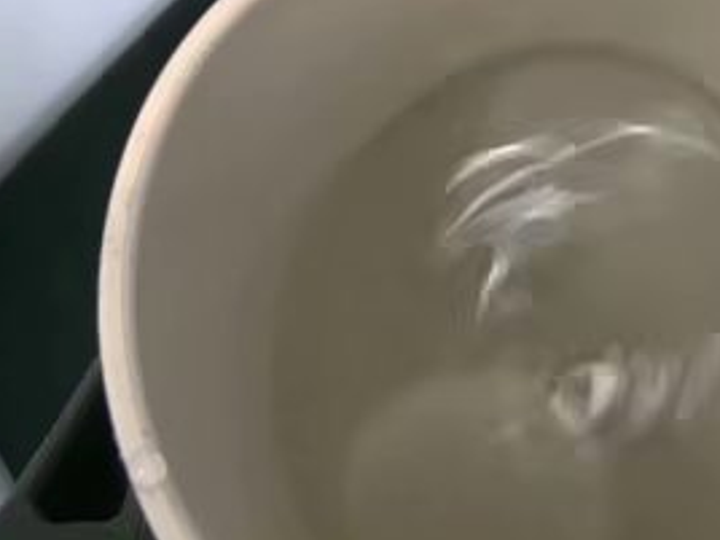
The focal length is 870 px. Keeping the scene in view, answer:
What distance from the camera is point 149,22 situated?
32.5 centimetres

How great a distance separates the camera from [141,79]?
33.3cm

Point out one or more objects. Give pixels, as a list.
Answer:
- cream cup [232,355]

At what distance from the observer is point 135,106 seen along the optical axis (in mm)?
336

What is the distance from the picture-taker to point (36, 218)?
35.9cm
